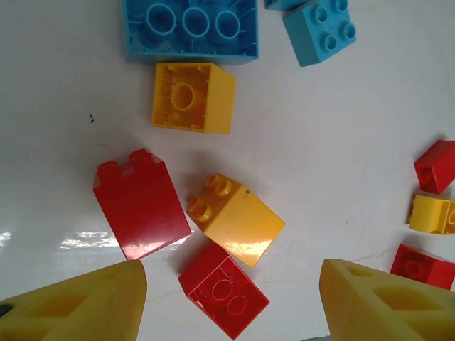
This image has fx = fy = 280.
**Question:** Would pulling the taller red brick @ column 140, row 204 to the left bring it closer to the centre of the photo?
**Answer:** No

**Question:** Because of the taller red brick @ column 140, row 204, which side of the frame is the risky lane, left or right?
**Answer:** Left

